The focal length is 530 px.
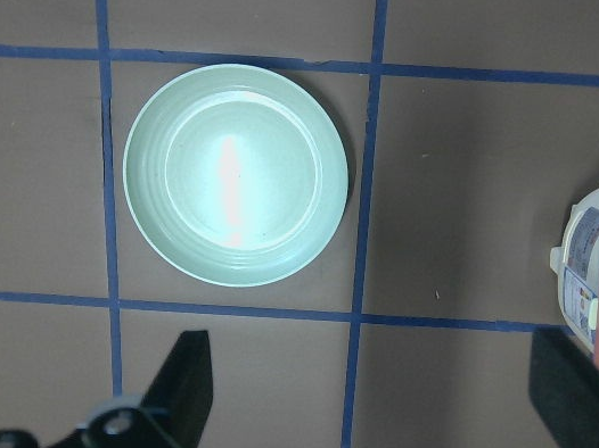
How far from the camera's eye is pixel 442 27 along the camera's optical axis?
0.454 m

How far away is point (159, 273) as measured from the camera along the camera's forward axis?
51.9 centimetres

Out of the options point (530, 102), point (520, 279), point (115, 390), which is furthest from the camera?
point (115, 390)

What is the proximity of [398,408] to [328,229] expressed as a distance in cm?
19.9

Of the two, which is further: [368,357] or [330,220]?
[368,357]

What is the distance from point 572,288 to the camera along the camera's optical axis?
1.412ft

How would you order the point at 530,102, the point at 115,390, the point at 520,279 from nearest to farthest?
the point at 530,102 < the point at 520,279 < the point at 115,390

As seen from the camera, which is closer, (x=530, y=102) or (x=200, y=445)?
(x=530, y=102)

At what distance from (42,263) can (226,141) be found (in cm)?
21.9

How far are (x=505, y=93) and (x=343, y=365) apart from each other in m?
0.300

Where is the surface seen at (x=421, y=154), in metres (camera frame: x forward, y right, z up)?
(0.478, 0.112, 0.064)

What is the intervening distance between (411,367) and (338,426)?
0.319 ft

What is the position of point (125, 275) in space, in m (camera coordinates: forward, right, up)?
(0.523, -0.168, -0.050)

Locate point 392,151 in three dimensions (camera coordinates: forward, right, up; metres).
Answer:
(0.479, 0.085, 0.067)

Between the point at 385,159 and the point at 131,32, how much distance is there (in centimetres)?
25.5

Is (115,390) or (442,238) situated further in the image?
(115,390)

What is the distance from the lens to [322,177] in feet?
1.589

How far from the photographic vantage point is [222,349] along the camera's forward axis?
1.742 ft

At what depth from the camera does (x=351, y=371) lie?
1.724 feet

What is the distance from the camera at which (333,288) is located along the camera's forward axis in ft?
1.673

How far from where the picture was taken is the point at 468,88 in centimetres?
46.3

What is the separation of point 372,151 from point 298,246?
112mm

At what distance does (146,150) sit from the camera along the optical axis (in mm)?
489
